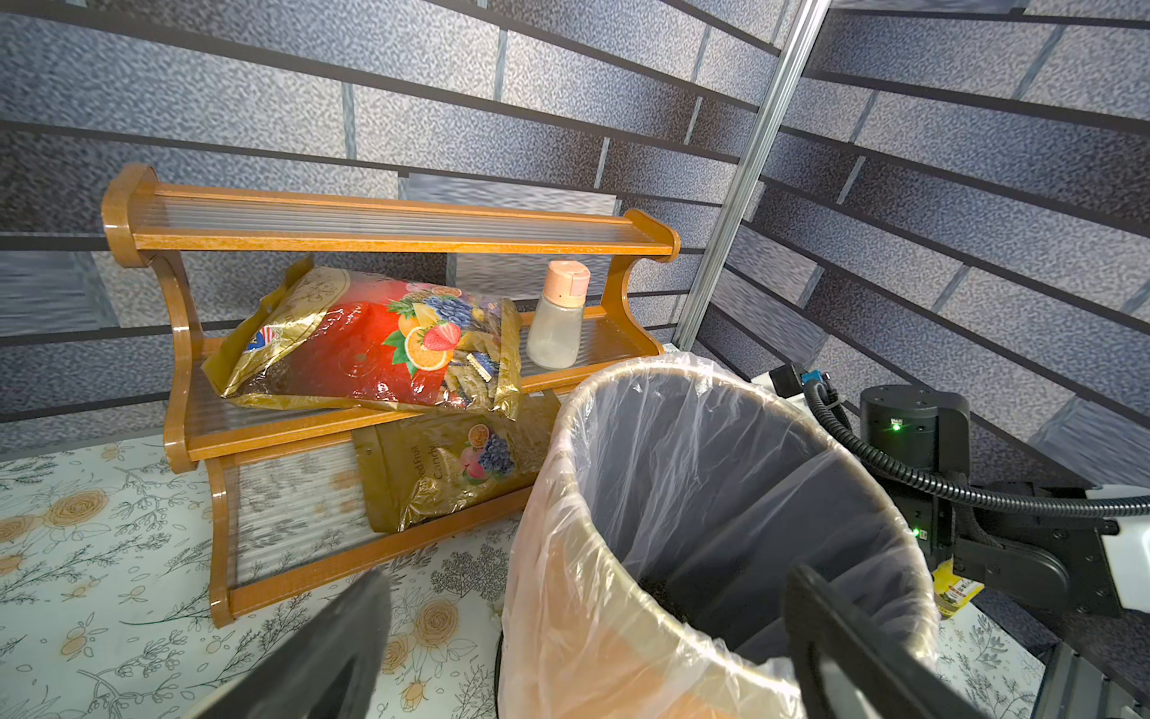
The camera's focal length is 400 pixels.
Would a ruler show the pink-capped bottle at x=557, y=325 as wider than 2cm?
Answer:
yes
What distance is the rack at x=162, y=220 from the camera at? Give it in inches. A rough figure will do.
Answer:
10
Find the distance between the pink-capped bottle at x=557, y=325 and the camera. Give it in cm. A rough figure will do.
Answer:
46
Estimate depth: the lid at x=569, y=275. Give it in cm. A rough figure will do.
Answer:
43
